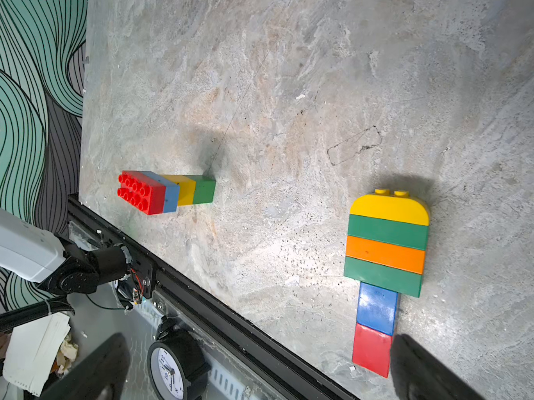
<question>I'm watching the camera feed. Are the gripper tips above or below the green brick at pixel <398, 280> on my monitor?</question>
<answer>below</answer>
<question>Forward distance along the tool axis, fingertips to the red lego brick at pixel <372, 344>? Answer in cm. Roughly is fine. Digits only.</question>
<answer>10</answer>
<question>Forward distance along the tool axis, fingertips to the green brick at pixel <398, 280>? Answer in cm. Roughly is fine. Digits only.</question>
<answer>11</answer>
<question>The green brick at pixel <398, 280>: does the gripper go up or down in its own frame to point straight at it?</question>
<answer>down</answer>
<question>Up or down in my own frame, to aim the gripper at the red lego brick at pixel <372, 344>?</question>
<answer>down</answer>
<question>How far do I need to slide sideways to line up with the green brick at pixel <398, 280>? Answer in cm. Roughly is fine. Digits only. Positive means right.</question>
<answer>12</answer>
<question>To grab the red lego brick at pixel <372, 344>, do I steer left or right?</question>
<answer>right</answer>
